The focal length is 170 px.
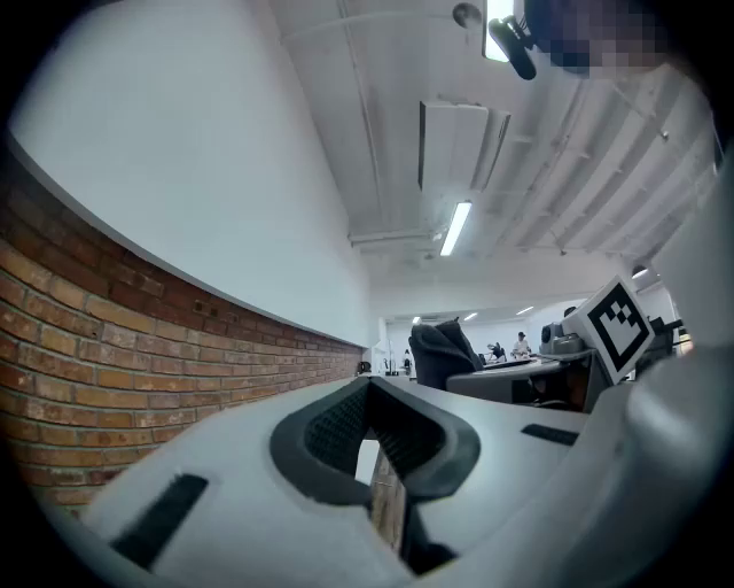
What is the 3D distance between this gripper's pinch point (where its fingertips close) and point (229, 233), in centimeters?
72.2

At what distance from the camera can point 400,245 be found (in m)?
3.023

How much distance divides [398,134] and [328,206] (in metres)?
1.048

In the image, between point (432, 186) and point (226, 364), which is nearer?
point (226, 364)

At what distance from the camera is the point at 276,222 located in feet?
2.675

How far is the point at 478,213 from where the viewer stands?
8.146 ft

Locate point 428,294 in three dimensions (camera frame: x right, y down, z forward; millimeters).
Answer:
(1319, 8, 3668)

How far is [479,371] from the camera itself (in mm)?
140

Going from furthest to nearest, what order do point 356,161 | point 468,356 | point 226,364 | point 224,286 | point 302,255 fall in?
point 356,161
point 302,255
point 226,364
point 224,286
point 468,356

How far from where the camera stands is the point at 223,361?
0.587 m

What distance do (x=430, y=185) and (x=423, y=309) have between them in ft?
8.433

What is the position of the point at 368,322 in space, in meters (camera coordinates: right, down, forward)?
(0.021, 0.581, 3.574)

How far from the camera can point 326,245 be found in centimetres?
152.4

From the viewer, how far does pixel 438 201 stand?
2.192 metres

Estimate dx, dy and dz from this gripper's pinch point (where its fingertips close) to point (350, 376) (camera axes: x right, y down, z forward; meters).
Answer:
(-0.272, 1.197, 2.392)

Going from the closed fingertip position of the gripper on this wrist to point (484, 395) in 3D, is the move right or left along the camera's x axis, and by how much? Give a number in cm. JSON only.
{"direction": "right", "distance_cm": 8.8}

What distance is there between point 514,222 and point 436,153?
2.547m

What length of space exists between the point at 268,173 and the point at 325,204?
2.703 ft

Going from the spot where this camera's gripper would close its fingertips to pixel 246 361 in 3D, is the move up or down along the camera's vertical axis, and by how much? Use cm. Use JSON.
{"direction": "down", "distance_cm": 27.3}

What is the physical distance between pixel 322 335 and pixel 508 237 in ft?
13.201

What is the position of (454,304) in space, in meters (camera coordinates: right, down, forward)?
(1.904, 0.235, 3.573)

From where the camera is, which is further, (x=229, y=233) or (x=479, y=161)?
(x=479, y=161)

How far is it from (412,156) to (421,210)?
871 millimetres

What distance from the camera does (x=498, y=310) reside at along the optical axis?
368.7cm

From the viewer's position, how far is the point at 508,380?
0.103m

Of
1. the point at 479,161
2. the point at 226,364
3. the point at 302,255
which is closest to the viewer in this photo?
the point at 226,364

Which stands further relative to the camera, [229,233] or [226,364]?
[226,364]
